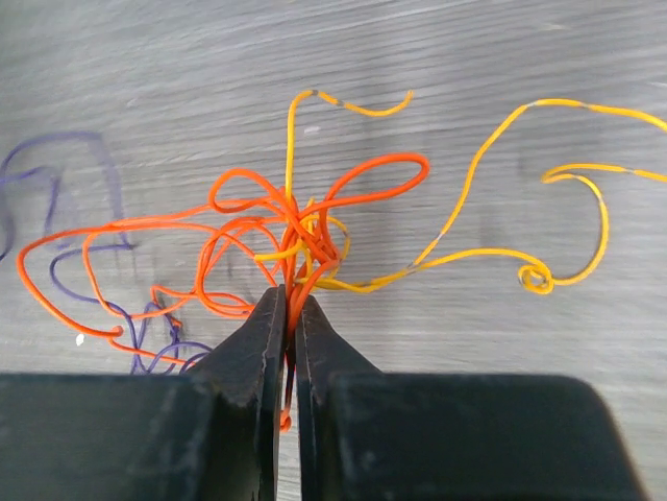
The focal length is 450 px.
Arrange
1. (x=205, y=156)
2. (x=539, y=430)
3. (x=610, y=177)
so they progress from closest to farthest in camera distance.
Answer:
1. (x=539, y=430)
2. (x=610, y=177)
3. (x=205, y=156)

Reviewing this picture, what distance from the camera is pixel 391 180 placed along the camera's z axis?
0.190 meters

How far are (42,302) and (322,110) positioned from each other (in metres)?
0.190

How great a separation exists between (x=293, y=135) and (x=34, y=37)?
152 mm

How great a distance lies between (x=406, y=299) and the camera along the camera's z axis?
0.196 meters

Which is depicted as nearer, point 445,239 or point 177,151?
point 445,239

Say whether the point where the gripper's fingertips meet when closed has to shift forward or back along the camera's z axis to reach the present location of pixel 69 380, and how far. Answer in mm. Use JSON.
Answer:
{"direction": "back", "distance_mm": 116}

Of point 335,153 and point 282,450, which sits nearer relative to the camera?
point 335,153

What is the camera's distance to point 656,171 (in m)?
0.169

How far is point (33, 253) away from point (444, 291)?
22.1 centimetres

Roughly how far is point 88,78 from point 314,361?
20.6cm

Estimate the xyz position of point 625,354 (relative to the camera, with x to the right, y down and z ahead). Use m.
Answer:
(0.111, 0.040, 0.180)

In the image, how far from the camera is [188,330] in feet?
0.735

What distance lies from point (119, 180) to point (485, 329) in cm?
18.6

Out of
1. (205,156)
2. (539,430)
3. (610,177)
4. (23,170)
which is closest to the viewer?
(539,430)

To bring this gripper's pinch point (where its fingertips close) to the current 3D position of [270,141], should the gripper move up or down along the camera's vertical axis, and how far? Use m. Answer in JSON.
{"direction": "up", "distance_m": 0.066}

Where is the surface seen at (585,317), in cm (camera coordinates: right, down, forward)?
(9.7, 2.6, 18.1)

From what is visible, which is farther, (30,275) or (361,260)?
(30,275)

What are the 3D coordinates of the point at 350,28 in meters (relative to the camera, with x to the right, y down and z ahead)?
(0.007, -0.091, 0.185)

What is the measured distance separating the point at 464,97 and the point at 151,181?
148mm

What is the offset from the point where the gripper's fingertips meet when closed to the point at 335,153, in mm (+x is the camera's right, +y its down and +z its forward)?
(15, -59, 45)

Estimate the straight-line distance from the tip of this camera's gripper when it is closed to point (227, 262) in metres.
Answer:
0.075

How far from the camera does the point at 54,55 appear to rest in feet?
0.718

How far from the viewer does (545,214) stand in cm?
17.9

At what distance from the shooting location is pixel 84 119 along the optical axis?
0.220 metres

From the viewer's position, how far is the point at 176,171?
21.2 centimetres

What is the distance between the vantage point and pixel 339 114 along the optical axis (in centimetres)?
19.1
